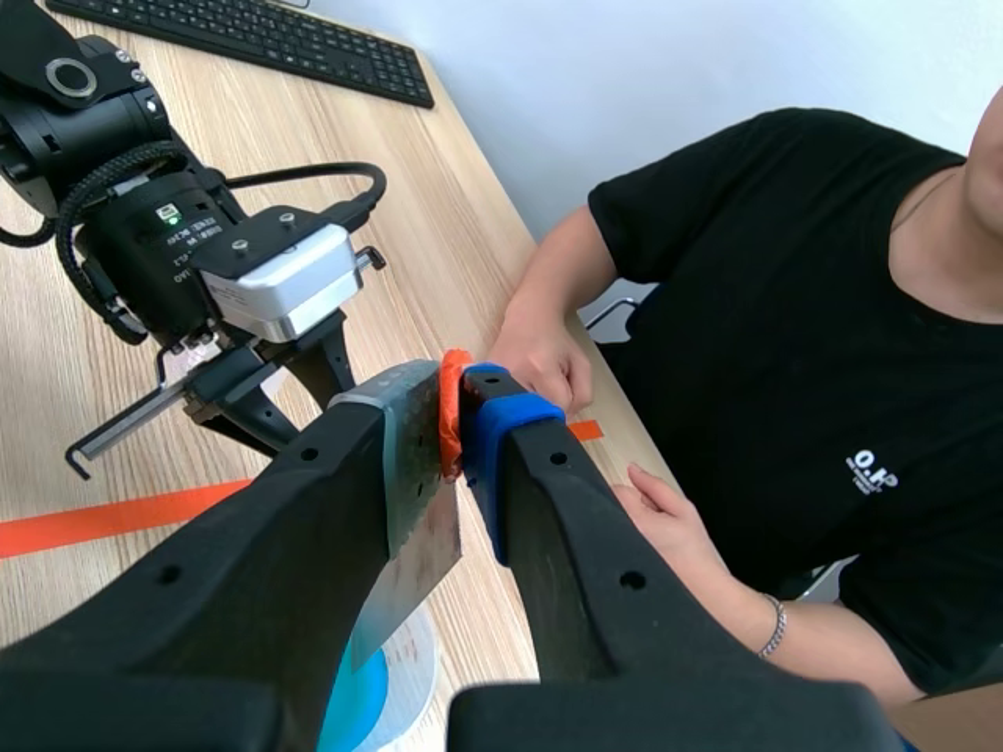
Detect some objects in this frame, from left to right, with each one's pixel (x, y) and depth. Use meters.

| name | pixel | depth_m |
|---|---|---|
| orange tape strip | [71, 527] | 0.338 |
| black keyboard | [264, 33] | 0.697 |
| blue round container | [358, 699] | 0.337 |
| orange tape strip | [585, 431] | 0.599 |
| black t-shirt | [812, 411] | 0.545 |

